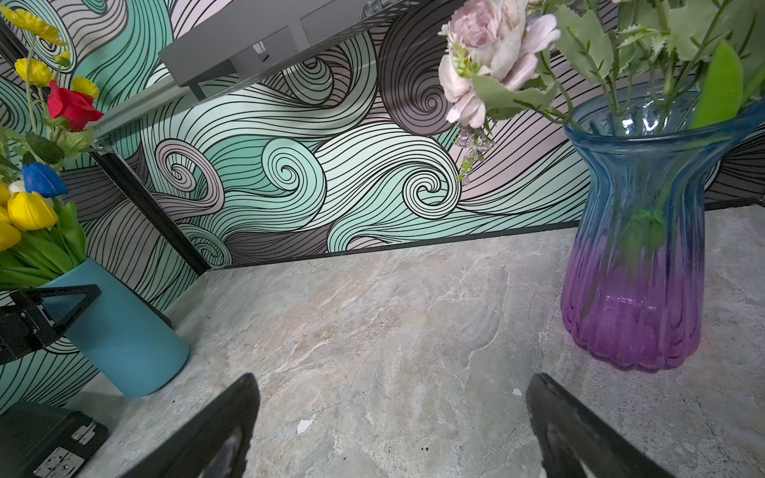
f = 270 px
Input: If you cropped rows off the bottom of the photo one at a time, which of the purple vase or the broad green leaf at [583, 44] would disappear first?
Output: The purple vase
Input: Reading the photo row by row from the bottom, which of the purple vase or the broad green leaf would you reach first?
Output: The purple vase
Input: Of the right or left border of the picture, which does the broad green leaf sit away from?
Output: Left
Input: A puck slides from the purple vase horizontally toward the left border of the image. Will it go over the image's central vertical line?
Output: Yes
